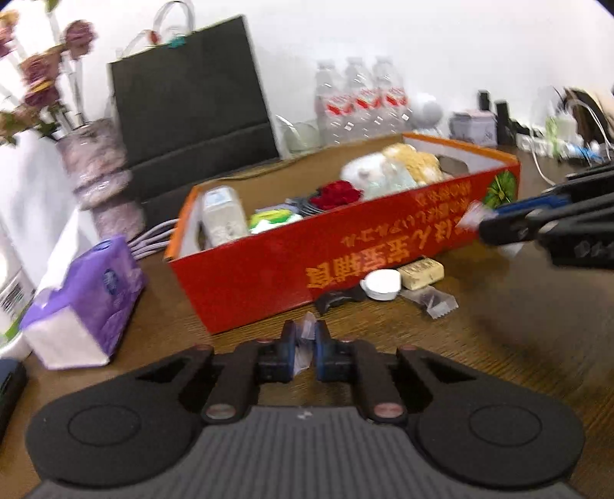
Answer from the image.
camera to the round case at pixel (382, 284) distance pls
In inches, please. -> 7.9 inches.
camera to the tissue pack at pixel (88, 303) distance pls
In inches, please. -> 7.2 inches.
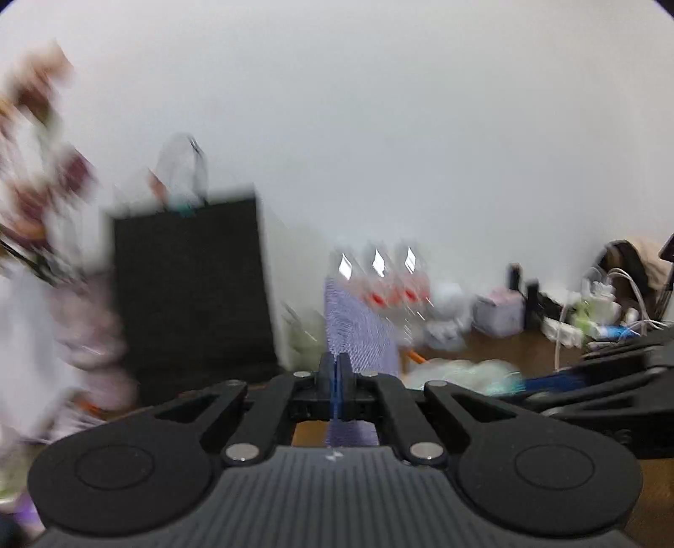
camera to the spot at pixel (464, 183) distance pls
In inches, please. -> 24.2 inches.
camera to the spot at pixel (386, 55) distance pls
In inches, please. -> 20.3 inches.
